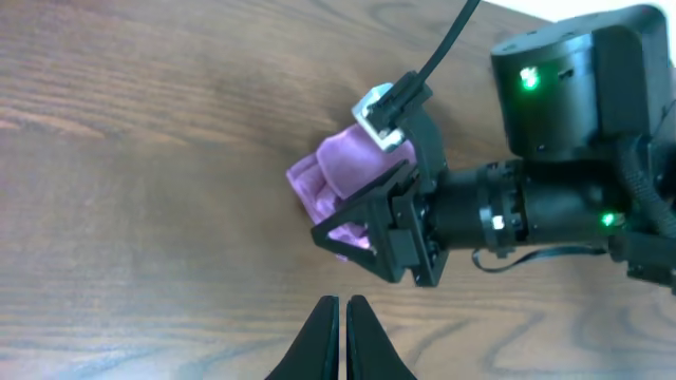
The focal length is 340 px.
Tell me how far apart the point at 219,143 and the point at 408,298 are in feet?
0.823

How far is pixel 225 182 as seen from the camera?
1.098 ft

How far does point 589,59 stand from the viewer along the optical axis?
15.0cm

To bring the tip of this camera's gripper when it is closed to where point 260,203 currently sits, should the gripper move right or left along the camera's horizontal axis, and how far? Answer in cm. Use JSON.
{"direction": "left", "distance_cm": 7.8}

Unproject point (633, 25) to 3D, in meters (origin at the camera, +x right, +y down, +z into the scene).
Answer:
(0.118, -0.067, 0.137)

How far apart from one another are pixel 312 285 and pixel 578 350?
0.337 m

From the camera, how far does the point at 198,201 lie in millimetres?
319

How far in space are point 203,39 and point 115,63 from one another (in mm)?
94

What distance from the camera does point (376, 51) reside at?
0.470m

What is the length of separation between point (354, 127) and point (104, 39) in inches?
10.57

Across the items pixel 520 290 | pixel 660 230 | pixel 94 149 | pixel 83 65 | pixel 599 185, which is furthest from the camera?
pixel 520 290

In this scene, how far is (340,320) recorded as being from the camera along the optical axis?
1.065 feet

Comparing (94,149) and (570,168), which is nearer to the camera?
(570,168)

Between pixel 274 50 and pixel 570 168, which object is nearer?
pixel 570 168

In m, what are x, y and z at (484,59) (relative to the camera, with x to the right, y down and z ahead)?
(0.231, -0.211, 0.547)

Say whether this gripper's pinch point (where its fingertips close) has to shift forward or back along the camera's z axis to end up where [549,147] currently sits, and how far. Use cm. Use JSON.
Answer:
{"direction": "forward", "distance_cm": 7.8}

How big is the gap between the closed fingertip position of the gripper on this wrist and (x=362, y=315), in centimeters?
1.8

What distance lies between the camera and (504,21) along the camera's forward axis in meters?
0.608

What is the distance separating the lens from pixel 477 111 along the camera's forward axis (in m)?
0.497

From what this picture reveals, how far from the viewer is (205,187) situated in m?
0.326

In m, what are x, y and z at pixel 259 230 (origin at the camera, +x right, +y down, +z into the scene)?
(-0.078, 0.038, 0.329)

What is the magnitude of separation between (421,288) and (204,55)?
34.7cm

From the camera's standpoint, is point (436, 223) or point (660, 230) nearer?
point (660, 230)

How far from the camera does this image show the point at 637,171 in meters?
0.157

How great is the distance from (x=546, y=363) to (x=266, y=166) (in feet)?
1.256

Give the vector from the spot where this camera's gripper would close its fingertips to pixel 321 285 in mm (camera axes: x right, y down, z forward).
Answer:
(-17, 57, 235)

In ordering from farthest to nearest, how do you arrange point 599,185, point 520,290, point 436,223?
point 520,290, point 436,223, point 599,185
